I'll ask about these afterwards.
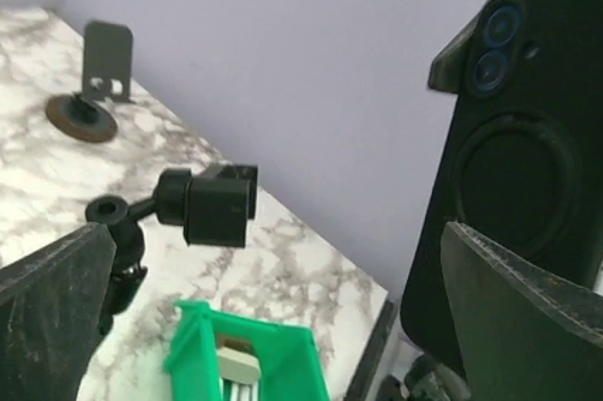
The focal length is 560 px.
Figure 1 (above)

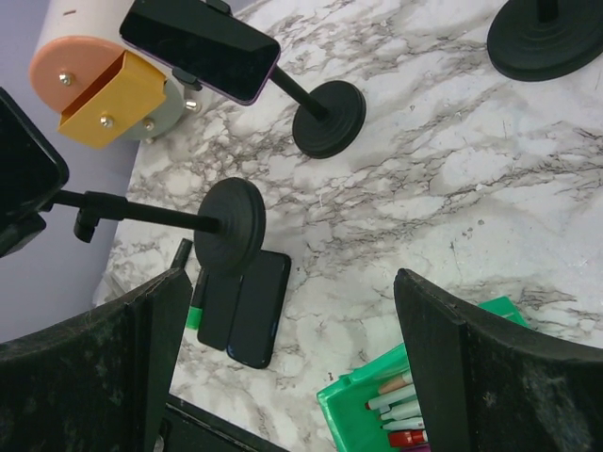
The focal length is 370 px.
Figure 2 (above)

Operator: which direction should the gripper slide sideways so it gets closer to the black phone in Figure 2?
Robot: left
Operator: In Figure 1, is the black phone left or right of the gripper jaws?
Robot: right
